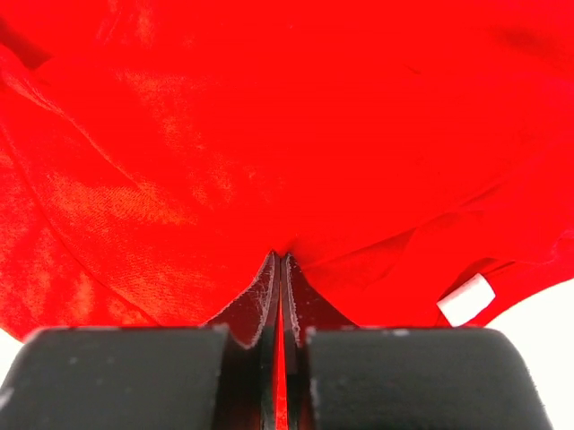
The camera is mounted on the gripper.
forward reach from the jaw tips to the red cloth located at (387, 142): 3.1 centimetres
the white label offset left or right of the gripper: 9.3 centimetres to the right
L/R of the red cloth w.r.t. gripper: right
